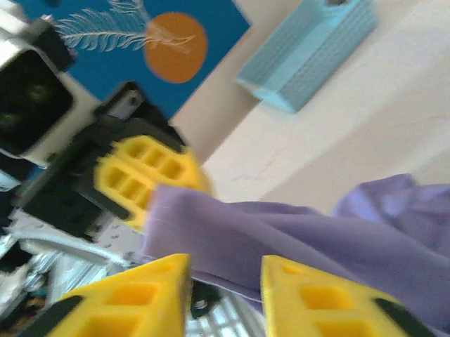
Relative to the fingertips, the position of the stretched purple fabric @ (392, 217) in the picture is higher.
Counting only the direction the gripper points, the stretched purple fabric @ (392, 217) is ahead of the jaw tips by 19.4 cm.
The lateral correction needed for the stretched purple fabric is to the right.
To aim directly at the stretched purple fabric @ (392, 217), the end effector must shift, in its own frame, down.
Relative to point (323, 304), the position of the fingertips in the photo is higher.
